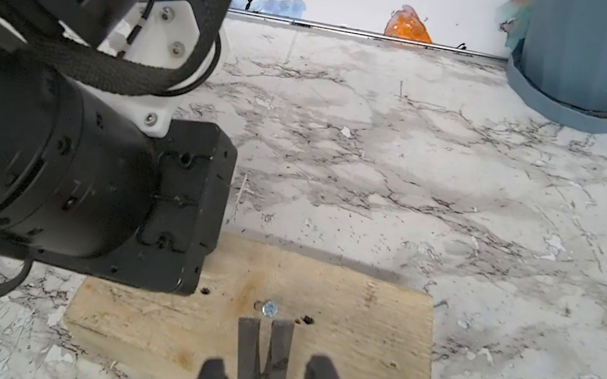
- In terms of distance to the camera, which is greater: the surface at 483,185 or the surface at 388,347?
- the surface at 483,185
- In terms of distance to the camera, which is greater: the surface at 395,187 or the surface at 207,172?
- the surface at 395,187
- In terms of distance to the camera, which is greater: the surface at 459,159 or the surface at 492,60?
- the surface at 492,60
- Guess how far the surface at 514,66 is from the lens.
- 18 inches
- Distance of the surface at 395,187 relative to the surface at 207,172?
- 9 inches
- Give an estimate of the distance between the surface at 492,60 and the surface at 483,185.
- 8 inches
